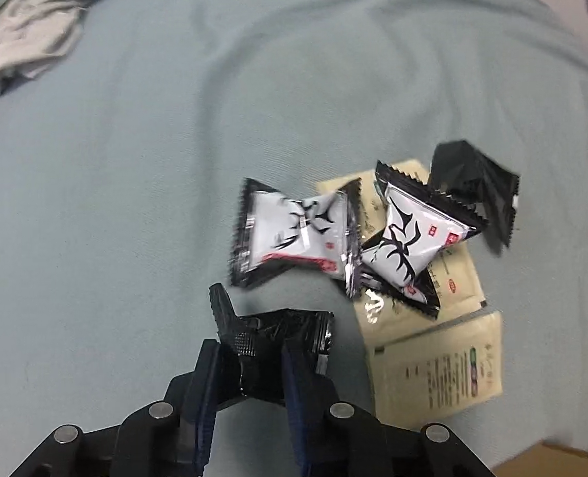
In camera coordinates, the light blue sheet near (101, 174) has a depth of 20.2 cm.
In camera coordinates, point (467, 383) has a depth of 13.9 cm.
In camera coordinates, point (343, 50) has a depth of 23.0 cm.
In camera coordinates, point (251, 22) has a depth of 25.6 cm.
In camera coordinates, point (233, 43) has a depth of 24.3 cm.
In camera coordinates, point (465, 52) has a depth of 23.0 cm.
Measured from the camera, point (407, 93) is 21.0 cm away.
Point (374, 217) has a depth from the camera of 17.2 cm.
